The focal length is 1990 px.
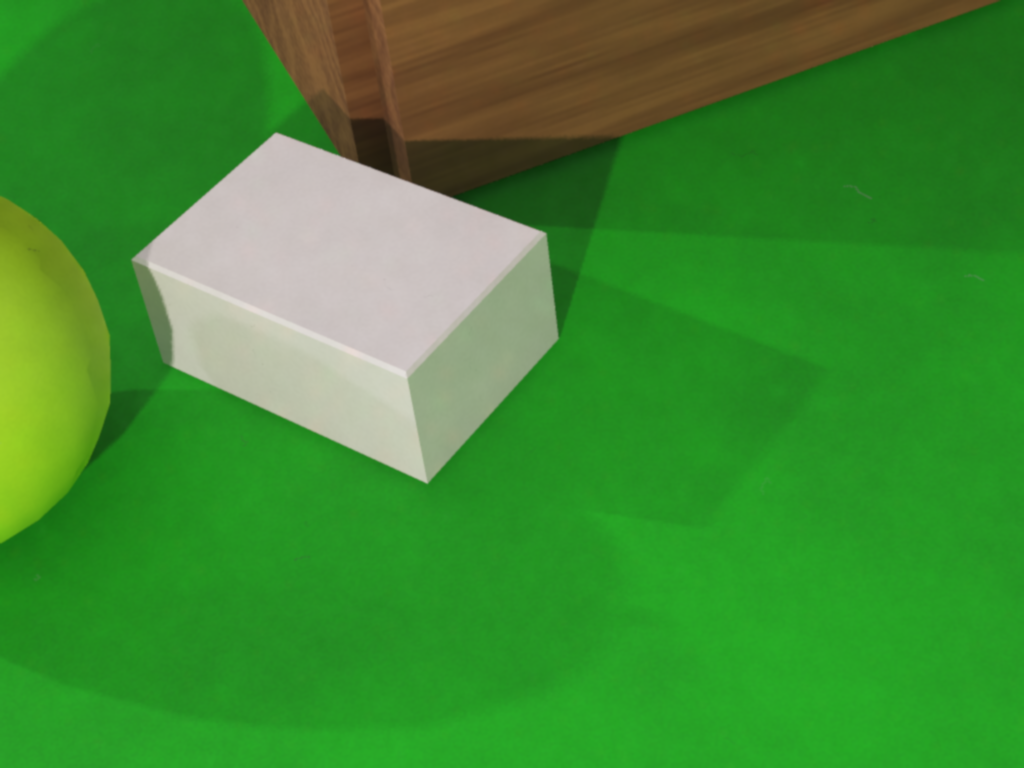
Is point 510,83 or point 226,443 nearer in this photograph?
point 226,443

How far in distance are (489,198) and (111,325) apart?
9.0 centimetres

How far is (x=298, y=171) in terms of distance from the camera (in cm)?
42.0

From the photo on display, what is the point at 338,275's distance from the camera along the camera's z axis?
15.55 inches

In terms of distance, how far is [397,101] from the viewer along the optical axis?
430mm

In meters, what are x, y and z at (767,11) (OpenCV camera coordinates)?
(0.059, -0.085, 0.457)

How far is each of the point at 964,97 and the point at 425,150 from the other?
128 mm

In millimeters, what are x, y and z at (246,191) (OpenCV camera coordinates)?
(-56, -40, 417)

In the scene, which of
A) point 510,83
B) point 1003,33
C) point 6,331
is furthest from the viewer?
point 1003,33

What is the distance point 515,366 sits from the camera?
0.41 metres

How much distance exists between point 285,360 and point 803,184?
0.423ft

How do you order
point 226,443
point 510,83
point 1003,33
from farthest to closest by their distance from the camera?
point 1003,33
point 510,83
point 226,443

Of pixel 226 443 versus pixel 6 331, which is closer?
pixel 6 331

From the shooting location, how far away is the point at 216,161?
0.48 meters

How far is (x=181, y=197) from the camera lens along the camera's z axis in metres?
0.47

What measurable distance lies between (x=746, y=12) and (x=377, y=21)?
89mm

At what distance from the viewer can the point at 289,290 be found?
0.39 metres

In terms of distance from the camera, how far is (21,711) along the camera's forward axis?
0.36 meters

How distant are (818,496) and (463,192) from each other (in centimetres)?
12.0

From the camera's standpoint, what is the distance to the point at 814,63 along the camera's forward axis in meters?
0.47

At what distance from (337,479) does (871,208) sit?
0.443 ft

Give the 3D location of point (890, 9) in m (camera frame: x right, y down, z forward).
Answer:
(0.090, -0.089, 0.472)

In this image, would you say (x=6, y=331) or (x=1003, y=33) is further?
(x=1003, y=33)
